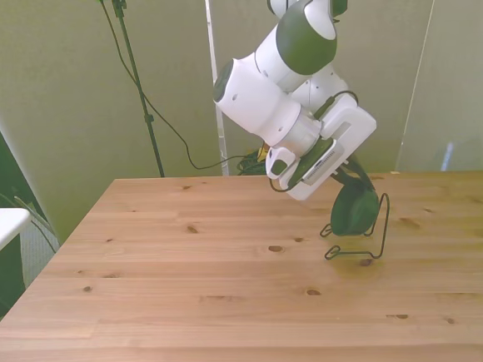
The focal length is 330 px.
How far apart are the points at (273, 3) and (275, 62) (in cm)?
24.0
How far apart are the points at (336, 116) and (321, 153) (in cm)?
7.0
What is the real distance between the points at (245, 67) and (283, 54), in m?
0.061
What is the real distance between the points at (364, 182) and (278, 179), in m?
0.163
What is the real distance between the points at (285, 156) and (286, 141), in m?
0.032
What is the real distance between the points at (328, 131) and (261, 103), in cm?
12.6
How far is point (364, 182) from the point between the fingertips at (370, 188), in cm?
2.9
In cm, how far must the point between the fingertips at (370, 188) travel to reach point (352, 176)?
4.6
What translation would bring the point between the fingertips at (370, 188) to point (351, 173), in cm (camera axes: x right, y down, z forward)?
-4.4, -2.6, -3.3
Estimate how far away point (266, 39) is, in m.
0.523
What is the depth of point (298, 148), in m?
0.535
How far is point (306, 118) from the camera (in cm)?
52.5
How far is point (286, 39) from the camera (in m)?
0.473
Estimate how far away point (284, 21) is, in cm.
47.3
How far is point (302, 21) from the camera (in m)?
0.463
